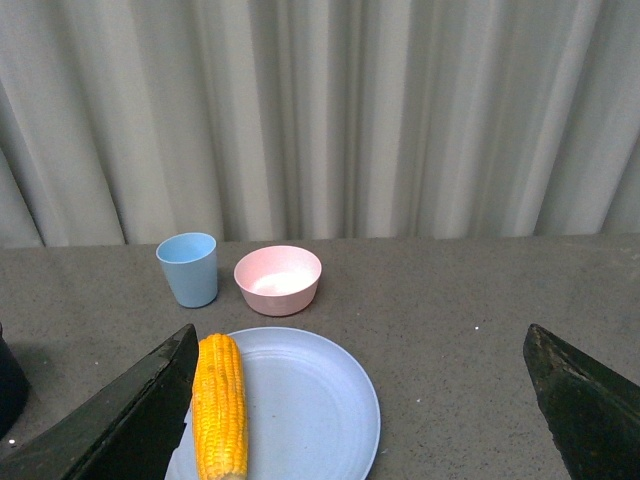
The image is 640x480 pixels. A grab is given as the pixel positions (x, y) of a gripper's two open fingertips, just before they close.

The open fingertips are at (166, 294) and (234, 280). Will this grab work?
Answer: No

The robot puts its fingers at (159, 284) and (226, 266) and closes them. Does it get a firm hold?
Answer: Yes

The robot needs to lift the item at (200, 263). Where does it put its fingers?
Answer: [[163, 286], [224, 270]]

